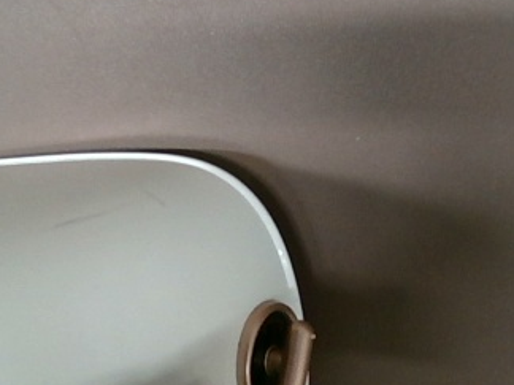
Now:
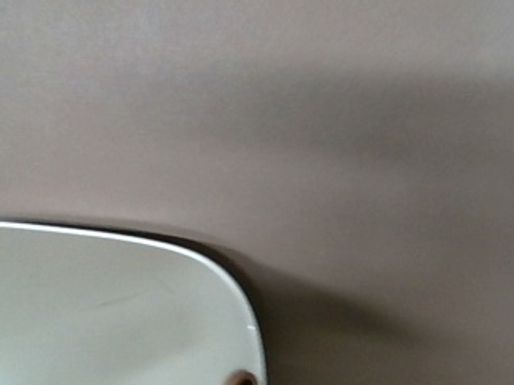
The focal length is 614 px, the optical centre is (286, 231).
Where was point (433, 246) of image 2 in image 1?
[511, 100]
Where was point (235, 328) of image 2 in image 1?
[255, 248]
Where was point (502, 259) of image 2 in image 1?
out of view
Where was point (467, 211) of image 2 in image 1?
out of view
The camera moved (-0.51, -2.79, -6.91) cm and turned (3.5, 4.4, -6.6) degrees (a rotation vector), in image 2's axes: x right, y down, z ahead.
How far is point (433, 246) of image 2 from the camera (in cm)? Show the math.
Same point in image 1: (511, 100)
Lens distortion: small
With the camera's turn undone = (511, 100) rotated by (-3.5, -4.4, 6.6) degrees = (468, 164)
Disparity in y = 164 − 246 = -82 px
Pixels from centre = 164 − 231 = -67 px
Depth = (focal length × move down − pixels from centre × move ahead) / disparity = (614 × (-2.79) − (-67) × (-6.91)) / (-82) = (-1713.06 − 462.97) / (-82) = -2176.03 / (-82) = 26.5 cm
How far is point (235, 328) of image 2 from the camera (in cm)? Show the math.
Same point in image 1: (255, 248)
Lens distortion: small
With the camera's turn undone = (255, 248) rotated by (-3.5, -4.4, 6.6) degrees = (203, 279)
Disparity in y = 279 − 328 = -49 px
Pixels from centre = 279 − 231 = 48 px
Depth = (focal length × move down − pixels from centre × move ahead) / disparity = (614 × (-2.79) − 48 × (-6.91)) / (-49) = (-1713.06 − (-331.68)) / (-49) = -1381.38 / (-49) = 28.2 cm
